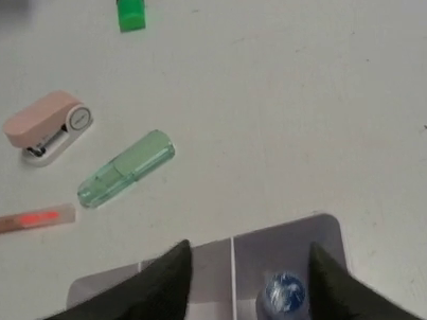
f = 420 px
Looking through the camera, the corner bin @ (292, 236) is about 18.4 centimetres away.
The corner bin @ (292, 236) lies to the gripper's right.
